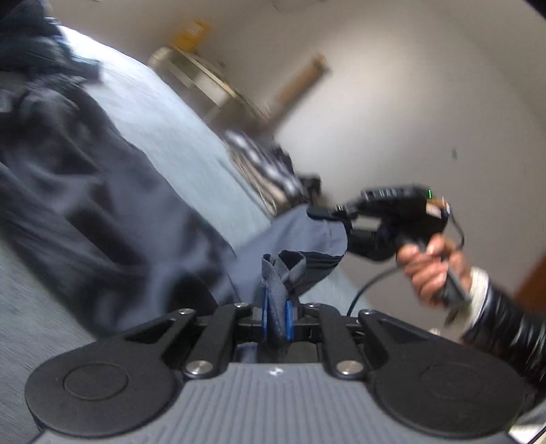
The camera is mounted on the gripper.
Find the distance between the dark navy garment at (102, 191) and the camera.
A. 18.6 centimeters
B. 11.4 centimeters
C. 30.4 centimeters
A
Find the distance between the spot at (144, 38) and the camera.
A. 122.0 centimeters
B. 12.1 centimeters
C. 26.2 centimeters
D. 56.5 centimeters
A
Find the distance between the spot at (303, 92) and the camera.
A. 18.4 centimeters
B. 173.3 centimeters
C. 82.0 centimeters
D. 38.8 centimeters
B
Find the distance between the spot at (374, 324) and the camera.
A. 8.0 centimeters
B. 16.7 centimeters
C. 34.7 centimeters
A
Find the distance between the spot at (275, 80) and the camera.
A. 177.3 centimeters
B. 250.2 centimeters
A
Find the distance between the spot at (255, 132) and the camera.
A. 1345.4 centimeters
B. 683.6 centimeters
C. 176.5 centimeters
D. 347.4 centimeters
C
